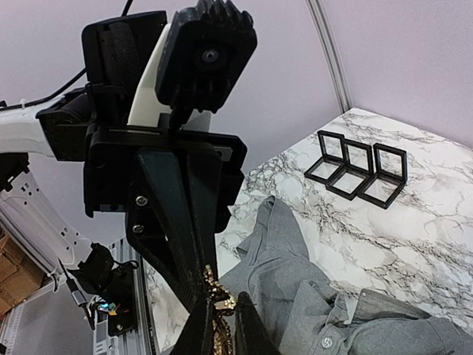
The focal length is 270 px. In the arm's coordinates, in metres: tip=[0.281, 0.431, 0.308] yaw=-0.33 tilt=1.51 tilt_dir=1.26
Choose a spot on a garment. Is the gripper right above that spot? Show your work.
Garment: pixel (302, 311)
Where the gripper would land: (223, 303)
Error right in the image ≈ 0.008 m
Error up in the image ≈ 0.098 m, ignoring height (the point only appears below the landing spot because of the viewpoint)
Image right, in the arm's axes = (cos(yaw), sin(yaw)) = (cos(-0.33), sin(-0.33)) = (0.946, -0.324)
Image up, in the arm's axes = (-sin(yaw), cos(yaw)) = (0.324, 0.946)
Move = error right × image right + error up × image up = 0.008 × (0.946, -0.324) + 0.098 × (0.324, 0.946) = (0.039, 0.090) m
Target = tip + move = (0.281, 0.431) + (0.039, 0.090) = (0.320, 0.521) m
Length of the move = √(0.039² + 0.090²) = 0.098 m
Lined up (within 0.02 m)? 0.098 ≥ 0.02, so no
